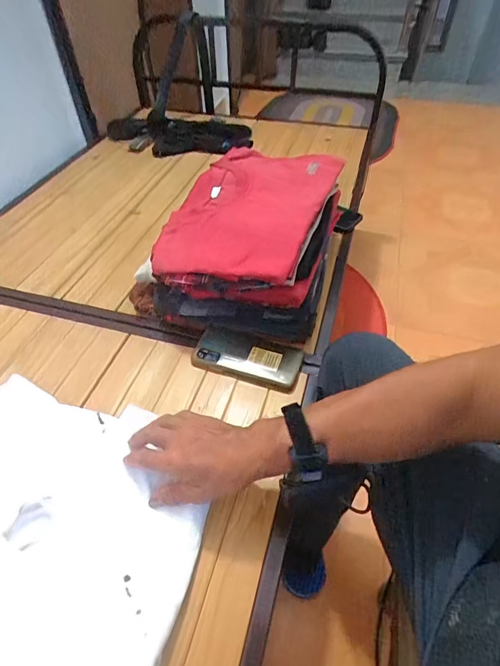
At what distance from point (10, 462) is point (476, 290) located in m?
1.39

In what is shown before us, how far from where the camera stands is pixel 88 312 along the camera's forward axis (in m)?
0.68

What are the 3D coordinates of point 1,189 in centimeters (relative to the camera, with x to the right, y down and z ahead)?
(-73.6, -42.5, 115.0)

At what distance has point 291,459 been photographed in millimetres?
378

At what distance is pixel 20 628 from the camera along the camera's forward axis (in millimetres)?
364

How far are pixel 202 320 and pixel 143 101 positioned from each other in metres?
1.01

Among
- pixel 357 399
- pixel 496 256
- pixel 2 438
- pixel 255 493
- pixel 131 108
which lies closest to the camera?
pixel 357 399

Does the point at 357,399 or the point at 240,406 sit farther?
the point at 240,406

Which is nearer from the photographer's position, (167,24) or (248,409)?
(248,409)

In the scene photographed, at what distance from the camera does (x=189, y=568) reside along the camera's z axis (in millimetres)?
400

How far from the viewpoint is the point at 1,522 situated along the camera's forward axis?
43.6cm

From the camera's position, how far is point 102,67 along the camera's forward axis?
106.0 centimetres

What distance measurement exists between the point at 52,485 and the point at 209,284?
12.82 inches

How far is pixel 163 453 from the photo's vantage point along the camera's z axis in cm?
41.7

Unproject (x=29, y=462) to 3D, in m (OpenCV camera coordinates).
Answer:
(-0.275, 0.162, 0.484)

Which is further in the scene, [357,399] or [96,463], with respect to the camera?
[96,463]

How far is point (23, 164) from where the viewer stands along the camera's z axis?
1124 millimetres

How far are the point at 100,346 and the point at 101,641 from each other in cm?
40.3

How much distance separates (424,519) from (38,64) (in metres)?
1.24

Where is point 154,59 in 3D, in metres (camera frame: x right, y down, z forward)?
(-0.295, -0.843, 1.197)

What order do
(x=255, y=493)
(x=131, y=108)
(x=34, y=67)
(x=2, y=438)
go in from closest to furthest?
(x=255, y=493) < (x=2, y=438) < (x=34, y=67) < (x=131, y=108)

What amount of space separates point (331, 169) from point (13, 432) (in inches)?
25.43

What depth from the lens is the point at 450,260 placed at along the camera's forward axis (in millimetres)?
1358
